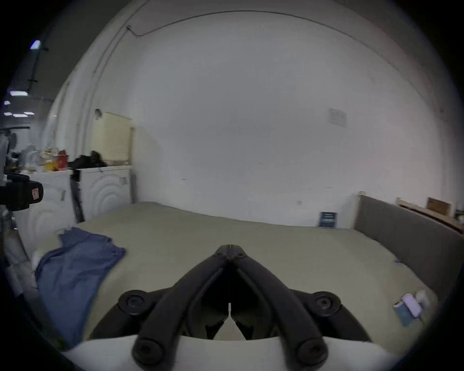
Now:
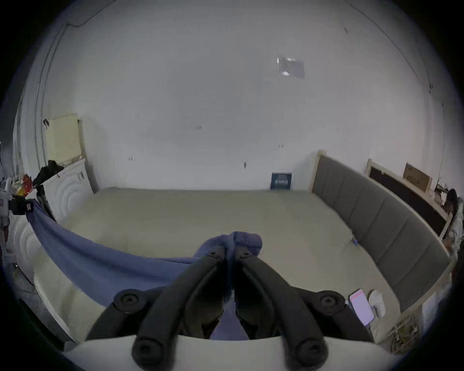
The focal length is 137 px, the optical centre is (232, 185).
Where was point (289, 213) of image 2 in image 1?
[340, 245]
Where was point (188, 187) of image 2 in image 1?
[241, 218]
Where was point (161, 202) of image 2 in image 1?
[217, 227]
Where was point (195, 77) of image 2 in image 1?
[262, 117]
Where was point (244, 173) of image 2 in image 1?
[297, 210]
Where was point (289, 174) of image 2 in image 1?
[335, 214]
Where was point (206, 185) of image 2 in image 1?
[259, 218]
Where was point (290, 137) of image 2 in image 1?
[336, 179]
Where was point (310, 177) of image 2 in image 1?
[350, 216]
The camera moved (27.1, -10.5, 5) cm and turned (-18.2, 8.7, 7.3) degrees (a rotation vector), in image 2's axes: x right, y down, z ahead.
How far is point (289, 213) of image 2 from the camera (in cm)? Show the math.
Same point in image 1: (340, 245)
Lens distortion: too large to triangulate
Estimated depth ≈ 76.3 cm
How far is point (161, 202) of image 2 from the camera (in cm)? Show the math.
Same point in image 1: (217, 227)
Lens distortion: too large to triangulate
Estimated depth ≈ 86.7 cm
